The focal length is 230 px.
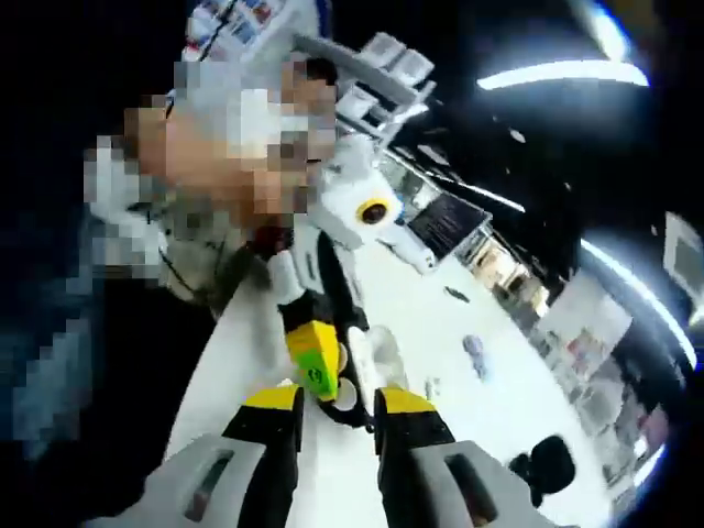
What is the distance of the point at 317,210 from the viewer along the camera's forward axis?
0.166 m

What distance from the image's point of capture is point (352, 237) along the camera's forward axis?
19.9 cm

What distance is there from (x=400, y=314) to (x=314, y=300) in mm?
220

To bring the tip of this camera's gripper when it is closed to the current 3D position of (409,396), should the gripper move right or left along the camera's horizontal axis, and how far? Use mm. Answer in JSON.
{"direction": "right", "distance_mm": 19}

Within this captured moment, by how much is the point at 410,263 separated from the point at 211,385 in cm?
54.9

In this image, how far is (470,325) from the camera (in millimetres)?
486

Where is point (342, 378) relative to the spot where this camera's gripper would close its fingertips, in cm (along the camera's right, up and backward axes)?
(-1.2, -0.5, -0.4)

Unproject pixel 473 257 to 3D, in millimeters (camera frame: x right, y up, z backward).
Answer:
(3199, 506, -5079)

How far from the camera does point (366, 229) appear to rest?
7.61 inches

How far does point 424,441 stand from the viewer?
0.060m

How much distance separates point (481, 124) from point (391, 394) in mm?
3961

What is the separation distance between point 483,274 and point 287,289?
19.417 feet

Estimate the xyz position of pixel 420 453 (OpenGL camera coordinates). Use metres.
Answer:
(0.023, -0.053, -0.052)

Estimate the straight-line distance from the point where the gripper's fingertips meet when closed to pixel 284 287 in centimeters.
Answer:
7.1

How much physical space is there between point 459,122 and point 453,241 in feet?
12.036

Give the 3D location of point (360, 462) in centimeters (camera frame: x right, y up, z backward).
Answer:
(1.1, -12.4, -12.1)

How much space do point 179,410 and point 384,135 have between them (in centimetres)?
217.1

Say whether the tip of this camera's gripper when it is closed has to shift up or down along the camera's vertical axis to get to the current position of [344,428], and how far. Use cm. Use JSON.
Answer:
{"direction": "down", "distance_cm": 5.2}

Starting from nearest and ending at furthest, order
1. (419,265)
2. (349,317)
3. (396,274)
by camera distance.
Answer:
(349,317) < (396,274) < (419,265)

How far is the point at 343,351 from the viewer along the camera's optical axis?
0.462 feet

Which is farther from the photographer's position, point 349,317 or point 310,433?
point 349,317

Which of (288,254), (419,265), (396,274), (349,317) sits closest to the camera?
(288,254)

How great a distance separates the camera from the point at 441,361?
285 millimetres

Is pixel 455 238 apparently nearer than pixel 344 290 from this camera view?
No

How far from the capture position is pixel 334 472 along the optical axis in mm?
108

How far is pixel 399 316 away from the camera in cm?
32.6
